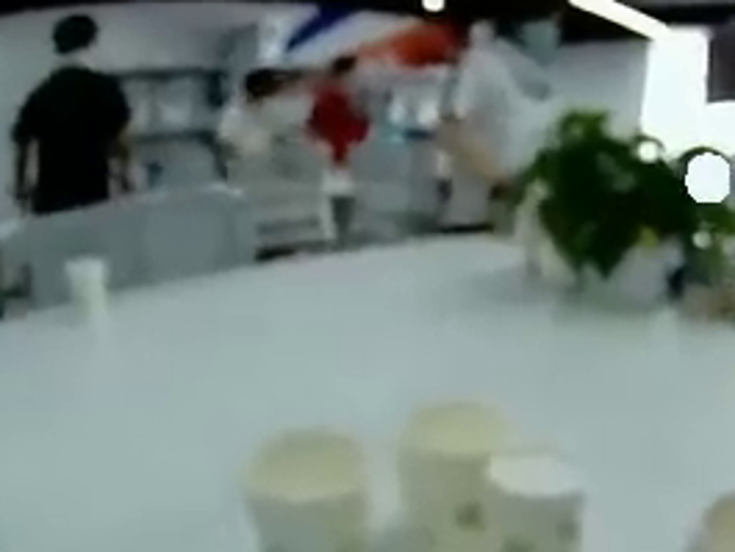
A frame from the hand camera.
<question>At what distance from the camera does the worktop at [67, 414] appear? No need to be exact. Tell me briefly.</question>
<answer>Close to 0.5 m.</answer>
